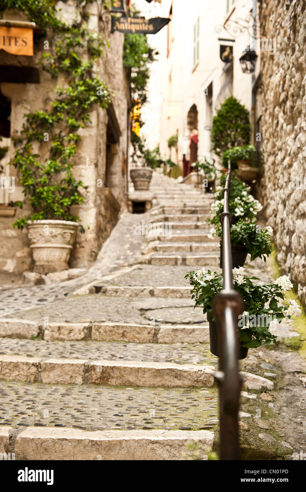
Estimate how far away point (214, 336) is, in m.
1.816
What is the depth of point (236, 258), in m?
2.971
